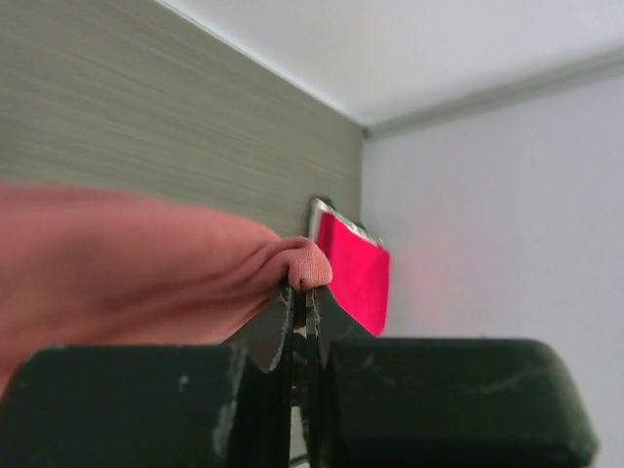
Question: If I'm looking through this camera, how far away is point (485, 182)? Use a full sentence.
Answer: As far as I can tell, point (485, 182) is 79.0 cm from the camera.

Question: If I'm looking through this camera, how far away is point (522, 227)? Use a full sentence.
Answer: As far as I can tell, point (522, 227) is 72.5 cm from the camera.

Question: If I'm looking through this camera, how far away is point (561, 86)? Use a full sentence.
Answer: As far as I can tell, point (561, 86) is 71.0 cm from the camera.

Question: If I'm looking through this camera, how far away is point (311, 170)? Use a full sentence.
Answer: As far as I can tell, point (311, 170) is 79.0 cm from the camera.

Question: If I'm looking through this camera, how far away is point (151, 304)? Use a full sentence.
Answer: As far as I can tell, point (151, 304) is 19.5 cm from the camera.

